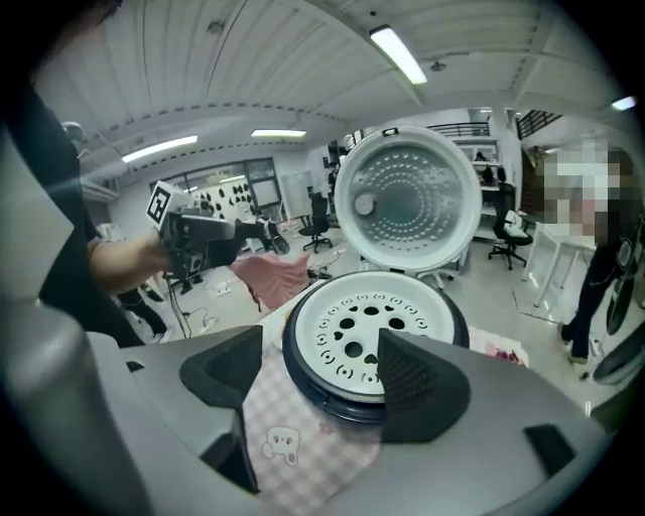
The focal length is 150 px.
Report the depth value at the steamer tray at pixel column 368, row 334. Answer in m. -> The steamer tray at pixel column 368, row 334 sits about 0.22 meters away.
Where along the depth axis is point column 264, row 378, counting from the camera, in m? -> It's 0.33 meters away.
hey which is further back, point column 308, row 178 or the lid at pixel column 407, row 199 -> Point column 308, row 178 sits farther back.
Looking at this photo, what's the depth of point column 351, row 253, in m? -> 2.69 meters from the camera.
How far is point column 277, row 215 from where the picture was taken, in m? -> 4.74 meters from the camera.
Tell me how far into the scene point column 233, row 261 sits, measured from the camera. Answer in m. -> 0.27 meters or so.
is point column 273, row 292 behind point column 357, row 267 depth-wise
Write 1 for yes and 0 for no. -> 0
